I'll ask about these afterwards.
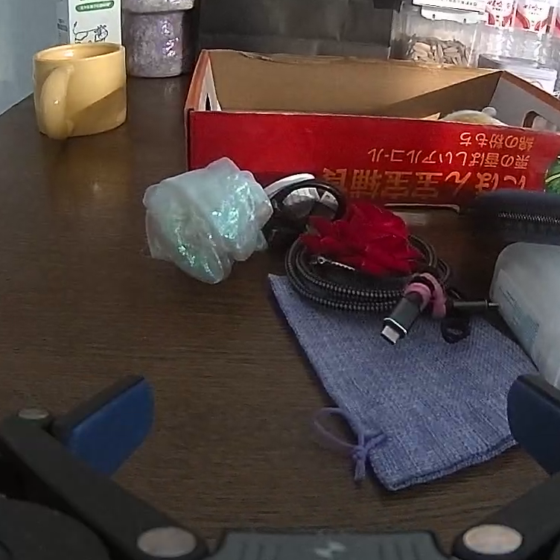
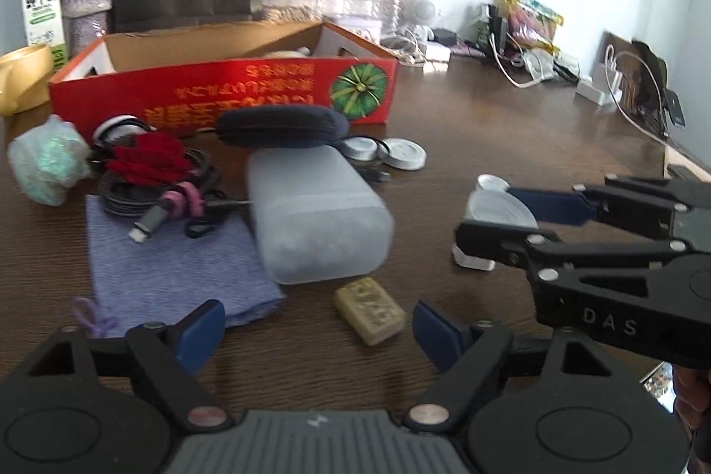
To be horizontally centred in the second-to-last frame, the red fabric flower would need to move left.
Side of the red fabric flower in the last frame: left.
